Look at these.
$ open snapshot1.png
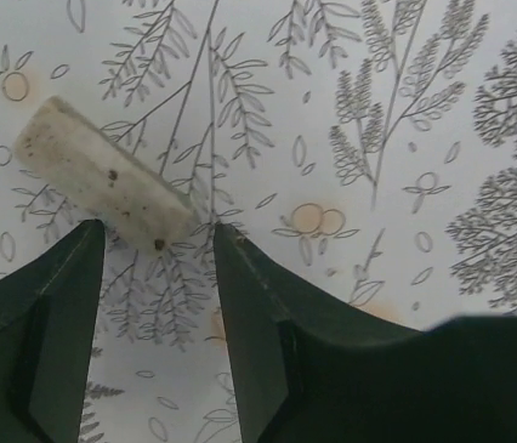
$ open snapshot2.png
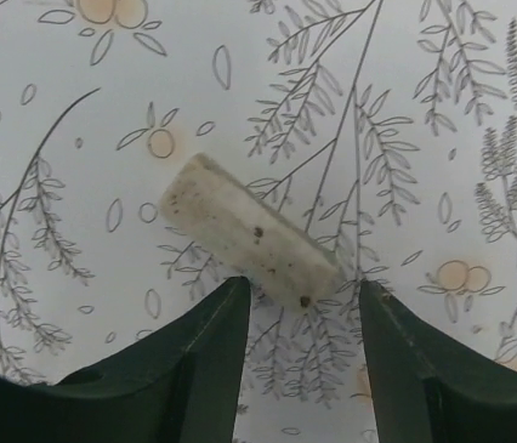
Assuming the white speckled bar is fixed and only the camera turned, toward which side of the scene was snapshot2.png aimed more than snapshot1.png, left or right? left
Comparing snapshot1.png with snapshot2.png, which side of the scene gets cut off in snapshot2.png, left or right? right
